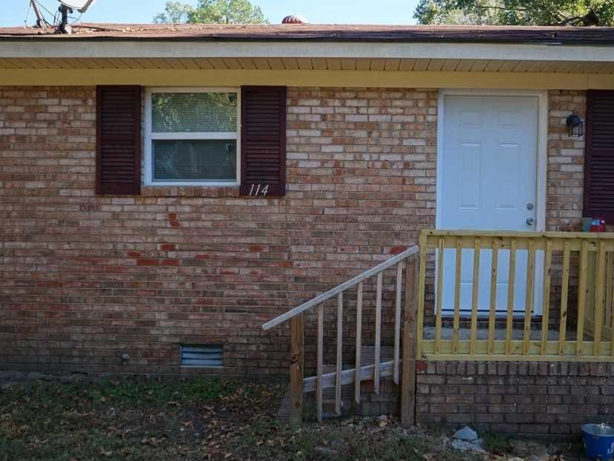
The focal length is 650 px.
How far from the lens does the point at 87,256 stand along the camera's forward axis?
646 centimetres

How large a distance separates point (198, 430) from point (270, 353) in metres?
1.50

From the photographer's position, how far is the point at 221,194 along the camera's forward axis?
6.30m

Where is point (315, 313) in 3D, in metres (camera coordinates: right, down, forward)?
(0.09, 0.80, 6.20)

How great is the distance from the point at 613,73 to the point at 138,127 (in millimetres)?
4528

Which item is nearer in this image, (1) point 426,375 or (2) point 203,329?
(1) point 426,375

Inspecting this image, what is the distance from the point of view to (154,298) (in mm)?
6388

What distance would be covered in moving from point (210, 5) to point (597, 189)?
166 ft

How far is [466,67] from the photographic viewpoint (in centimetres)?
596

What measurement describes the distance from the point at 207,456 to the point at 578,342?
9.09 feet

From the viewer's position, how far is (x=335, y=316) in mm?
6185

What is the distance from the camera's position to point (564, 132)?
6.08 m

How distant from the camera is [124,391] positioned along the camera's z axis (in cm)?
585

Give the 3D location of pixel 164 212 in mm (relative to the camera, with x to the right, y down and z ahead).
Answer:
(-1367, -171, 6390)

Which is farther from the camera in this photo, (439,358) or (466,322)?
(466,322)

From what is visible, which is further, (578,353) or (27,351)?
(27,351)

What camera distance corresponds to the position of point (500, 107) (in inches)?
247

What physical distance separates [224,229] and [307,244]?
0.81m

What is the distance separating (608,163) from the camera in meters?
6.03

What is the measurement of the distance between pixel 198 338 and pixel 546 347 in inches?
128

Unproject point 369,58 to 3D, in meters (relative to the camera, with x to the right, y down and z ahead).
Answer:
(0.55, -1.49, 5.70)
